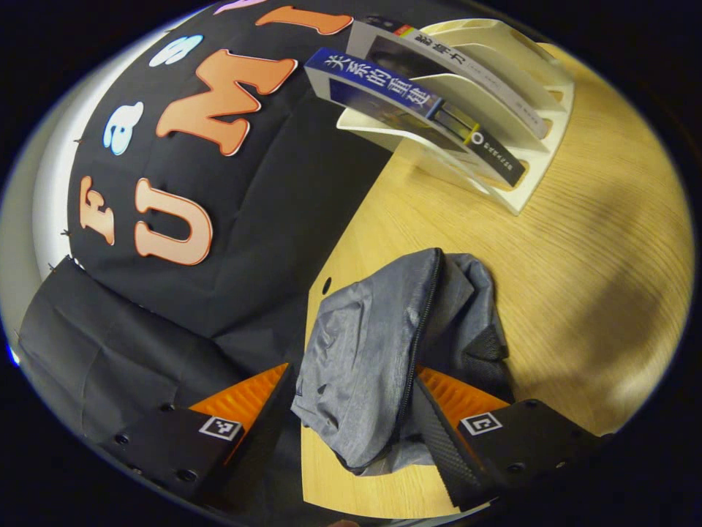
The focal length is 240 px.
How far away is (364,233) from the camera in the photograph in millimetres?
575

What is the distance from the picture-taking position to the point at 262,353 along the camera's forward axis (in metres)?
0.93

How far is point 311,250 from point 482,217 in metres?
0.58

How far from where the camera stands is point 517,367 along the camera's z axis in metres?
0.14

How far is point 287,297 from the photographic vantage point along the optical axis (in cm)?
86.0

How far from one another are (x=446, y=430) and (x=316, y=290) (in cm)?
71.8

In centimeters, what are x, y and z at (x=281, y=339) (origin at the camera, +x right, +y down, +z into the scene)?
(-30.5, 37.8, 94.6)

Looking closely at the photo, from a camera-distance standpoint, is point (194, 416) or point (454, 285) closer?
point (194, 416)

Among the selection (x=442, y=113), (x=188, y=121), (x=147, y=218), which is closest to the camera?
(x=442, y=113)

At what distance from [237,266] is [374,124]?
0.66m

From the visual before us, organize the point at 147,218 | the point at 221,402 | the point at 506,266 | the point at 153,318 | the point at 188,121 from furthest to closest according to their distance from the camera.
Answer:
the point at 153,318
the point at 147,218
the point at 188,121
the point at 506,266
the point at 221,402

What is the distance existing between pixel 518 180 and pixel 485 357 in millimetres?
195

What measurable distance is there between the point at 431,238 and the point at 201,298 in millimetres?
889

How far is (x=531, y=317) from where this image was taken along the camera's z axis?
152 millimetres

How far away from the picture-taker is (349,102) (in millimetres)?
228

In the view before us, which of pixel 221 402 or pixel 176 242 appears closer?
pixel 221 402

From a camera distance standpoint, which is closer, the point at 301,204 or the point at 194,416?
the point at 194,416

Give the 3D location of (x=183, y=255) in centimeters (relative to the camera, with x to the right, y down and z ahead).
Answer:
(-59.9, -3.8, 68.2)

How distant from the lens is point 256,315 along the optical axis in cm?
89.3

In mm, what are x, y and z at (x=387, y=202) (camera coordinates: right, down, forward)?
(85, -158, 514)

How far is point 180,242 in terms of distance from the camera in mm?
647

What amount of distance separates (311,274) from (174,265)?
21.17 inches

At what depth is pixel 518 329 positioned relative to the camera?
15.8 cm
